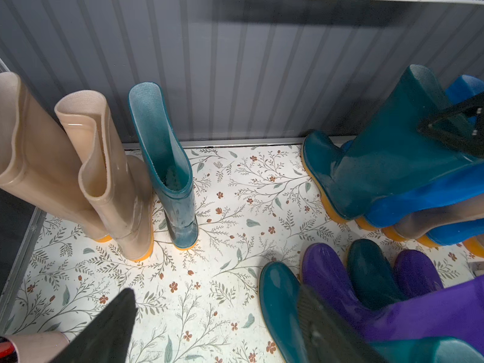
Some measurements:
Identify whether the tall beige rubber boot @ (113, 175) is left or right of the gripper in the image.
Left

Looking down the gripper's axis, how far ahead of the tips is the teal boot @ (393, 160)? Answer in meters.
0.25 meters

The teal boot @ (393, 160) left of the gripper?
No

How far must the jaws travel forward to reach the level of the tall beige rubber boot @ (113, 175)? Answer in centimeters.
12 centimeters

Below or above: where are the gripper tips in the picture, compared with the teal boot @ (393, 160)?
Below

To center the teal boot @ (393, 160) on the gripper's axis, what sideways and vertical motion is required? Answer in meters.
Right 0.29 meters, down 0.03 meters

